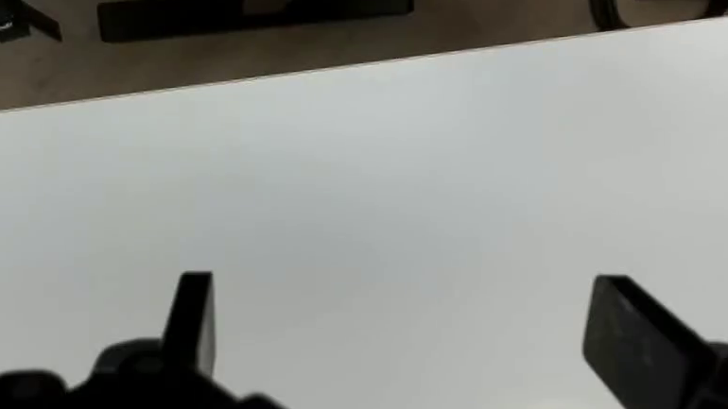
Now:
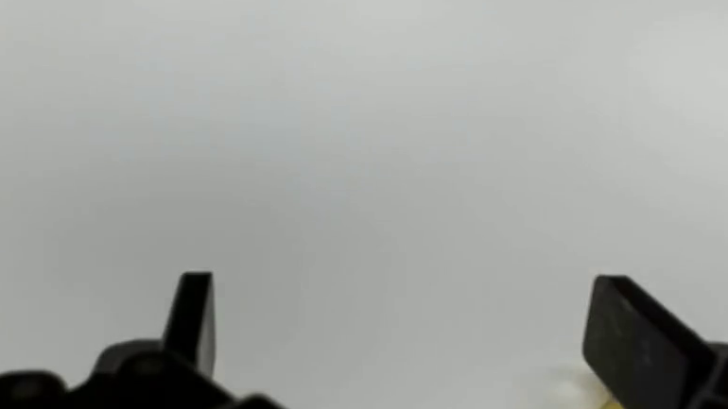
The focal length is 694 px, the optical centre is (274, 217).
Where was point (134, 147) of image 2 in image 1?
[120, 290]
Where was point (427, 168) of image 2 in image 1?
[348, 272]
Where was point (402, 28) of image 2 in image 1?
[309, 172]
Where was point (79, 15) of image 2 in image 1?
[66, 201]
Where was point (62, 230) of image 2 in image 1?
[74, 359]
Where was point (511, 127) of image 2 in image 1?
[409, 231]
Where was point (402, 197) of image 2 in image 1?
[332, 297]
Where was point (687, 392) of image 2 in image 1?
on the gripper
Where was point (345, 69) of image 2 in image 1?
[271, 208]
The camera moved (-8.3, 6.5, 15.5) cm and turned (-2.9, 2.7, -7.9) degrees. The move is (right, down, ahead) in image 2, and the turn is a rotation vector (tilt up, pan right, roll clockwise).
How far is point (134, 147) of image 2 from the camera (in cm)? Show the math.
In image 1: (120, 290)
Lens distortion: small
With the camera's turn undone = (120, 290) rotated by (2.9, -2.7, 7.9) degrees = (80, 231)
Parallax in y = 231 − 147 = 84 px
Pixels from centre = 231 − 217 = 14 px
Depth = (focal length × move down − pixels from centre × move ahead) / parallax = (694 × 6.5 − 14 × 15.5) / 84 = (4511 − 217) / 84 = 4294 / 84 = 51.1 cm
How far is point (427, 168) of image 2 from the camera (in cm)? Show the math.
In image 1: (348, 272)
Lens distortion: small
With the camera's turn undone = (348, 272) rotated by (2.9, -2.7, 7.9) degrees = (309, 244)
Parallax in x = 309 − 427 = -118 px
Pixels from centre = 309 − 274 = 35 px
Depth = (focal length × move right − pixels from centre × move ahead) / parallax = (694 × (-8.3) − 35 × 15.5) / (-118) = (-5760.2 − 542.5) / (-118) = -6302.7 / (-118) = 53.4 cm
